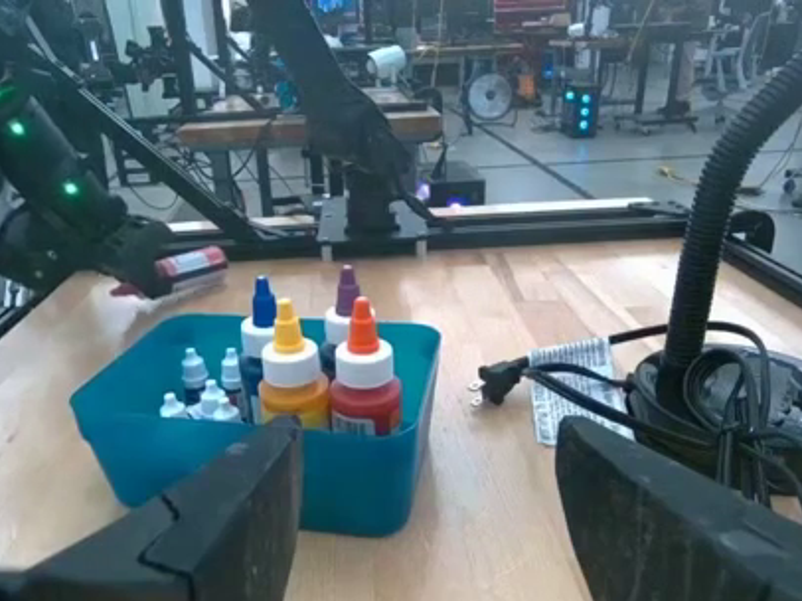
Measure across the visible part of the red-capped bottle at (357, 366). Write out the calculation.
Real span ≈ 2.5 cm
Opposite edges: (336, 366), (392, 366)
Span in the image = 392 − 336 = 56 px
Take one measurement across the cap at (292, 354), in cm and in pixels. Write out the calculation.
Real span ≈ 3.6 cm
Opposite edges: (292, 307), (292, 386)
Span in the image = 386 − 307 = 79 px
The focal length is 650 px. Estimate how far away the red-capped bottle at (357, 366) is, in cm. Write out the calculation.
Distance = focal length × real span ÷ span in the image = 650 × 2.5 ÷ 56 = 29.0 cm
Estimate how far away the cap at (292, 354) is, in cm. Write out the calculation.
Distance = focal length × real span ÷ span in the image = 650 × 3.6 ÷ 79 = 29.6 cm
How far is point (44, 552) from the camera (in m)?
0.33
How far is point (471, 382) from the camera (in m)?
0.47
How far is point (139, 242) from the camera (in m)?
0.54
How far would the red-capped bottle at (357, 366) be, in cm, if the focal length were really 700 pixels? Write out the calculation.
Distance = focal length × real span ÷ span in the image = 700 × 2.5 ÷ 56 = 31.2 cm
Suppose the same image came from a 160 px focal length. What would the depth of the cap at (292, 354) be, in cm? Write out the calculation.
Distance = focal length × real span ÷ span in the image = 160 × 3.6 ÷ 79 = 7.3 cm
